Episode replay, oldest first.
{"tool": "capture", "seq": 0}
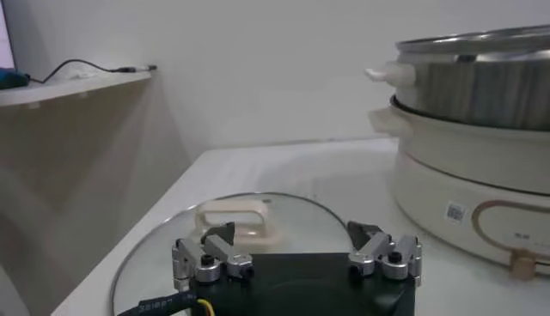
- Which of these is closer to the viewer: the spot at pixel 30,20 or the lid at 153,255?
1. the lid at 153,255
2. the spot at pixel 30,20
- 1. the lid at 153,255
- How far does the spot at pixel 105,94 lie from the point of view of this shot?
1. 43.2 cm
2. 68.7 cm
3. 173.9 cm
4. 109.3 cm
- 2. 68.7 cm
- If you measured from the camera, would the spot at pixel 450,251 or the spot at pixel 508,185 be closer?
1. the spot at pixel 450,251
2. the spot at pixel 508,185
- 2. the spot at pixel 508,185
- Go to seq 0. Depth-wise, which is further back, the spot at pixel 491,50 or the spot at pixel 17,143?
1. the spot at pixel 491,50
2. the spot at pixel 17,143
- 2. the spot at pixel 17,143
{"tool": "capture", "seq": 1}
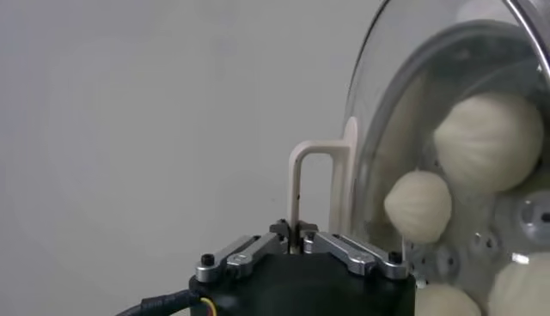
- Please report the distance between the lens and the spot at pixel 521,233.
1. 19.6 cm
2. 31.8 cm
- 1. 19.6 cm
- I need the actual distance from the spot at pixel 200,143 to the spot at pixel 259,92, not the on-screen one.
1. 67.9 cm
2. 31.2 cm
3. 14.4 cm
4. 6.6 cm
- 3. 14.4 cm
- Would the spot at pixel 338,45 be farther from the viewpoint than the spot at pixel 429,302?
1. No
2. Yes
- 2. Yes
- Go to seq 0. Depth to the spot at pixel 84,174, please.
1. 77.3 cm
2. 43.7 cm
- 1. 77.3 cm
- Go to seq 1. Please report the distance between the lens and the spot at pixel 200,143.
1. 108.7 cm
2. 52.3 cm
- 2. 52.3 cm
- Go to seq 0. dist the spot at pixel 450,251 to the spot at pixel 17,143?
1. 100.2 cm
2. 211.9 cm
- 1. 100.2 cm
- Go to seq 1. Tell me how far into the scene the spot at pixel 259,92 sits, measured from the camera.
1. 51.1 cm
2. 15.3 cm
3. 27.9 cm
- 1. 51.1 cm
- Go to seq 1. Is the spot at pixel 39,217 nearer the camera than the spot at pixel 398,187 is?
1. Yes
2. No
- 2. No
